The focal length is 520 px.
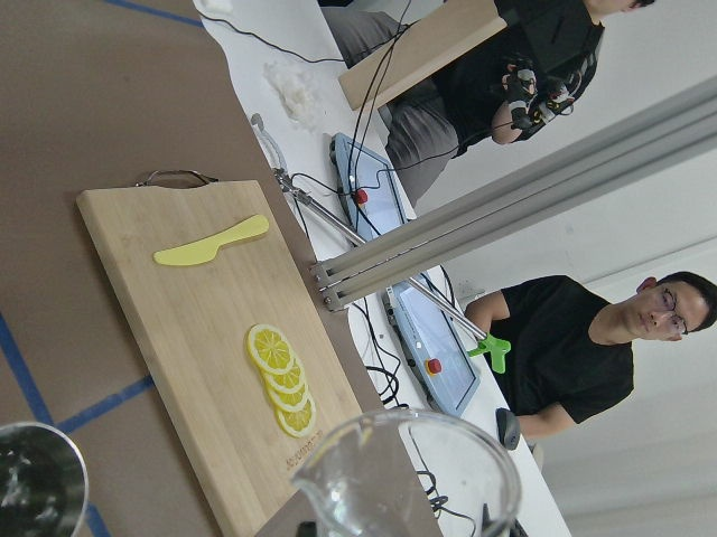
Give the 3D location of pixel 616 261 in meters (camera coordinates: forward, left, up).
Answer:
(2.319, -1.150, 0.025)

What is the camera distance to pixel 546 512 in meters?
1.296

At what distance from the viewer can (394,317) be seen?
102.1 centimetres

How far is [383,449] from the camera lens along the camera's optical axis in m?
0.174

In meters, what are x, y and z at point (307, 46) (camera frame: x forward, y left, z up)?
(1.214, 0.123, 0.518)

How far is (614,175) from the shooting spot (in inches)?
20.03

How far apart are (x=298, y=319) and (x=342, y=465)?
0.448 meters

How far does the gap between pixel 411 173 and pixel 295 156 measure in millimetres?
535

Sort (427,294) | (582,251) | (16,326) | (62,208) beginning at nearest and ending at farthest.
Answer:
(16,326) < (62,208) < (427,294) < (582,251)

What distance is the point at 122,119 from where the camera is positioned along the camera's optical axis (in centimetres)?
53.0

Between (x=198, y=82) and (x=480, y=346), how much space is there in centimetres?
86.1

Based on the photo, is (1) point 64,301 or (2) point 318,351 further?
(2) point 318,351

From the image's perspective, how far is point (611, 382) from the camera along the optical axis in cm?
159.6

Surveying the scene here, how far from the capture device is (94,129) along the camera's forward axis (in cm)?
49.7

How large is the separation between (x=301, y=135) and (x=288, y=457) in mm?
691

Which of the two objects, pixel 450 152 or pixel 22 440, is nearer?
pixel 22 440

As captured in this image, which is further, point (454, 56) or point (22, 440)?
point (454, 56)

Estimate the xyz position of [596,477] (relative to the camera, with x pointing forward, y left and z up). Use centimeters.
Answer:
(247.3, -113.2, -100.8)

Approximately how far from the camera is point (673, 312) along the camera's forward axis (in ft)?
4.784

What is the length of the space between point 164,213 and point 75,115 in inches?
4.69

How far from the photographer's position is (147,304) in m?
0.449

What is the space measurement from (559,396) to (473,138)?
2.839 feet

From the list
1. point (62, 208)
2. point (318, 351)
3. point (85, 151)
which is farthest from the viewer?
point (318, 351)
